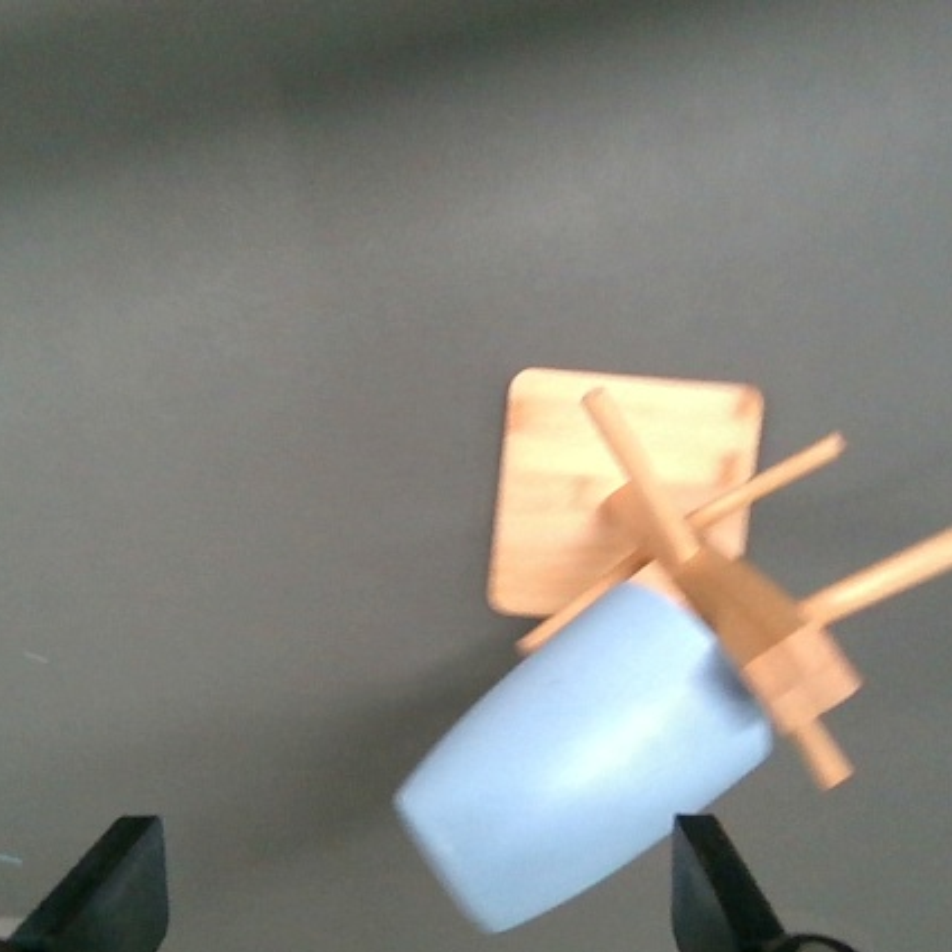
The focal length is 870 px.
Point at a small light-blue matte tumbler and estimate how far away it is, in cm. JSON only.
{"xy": [623, 726], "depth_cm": 26.6}
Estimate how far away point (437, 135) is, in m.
0.54
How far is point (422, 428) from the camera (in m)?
0.58
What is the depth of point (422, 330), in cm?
56.5
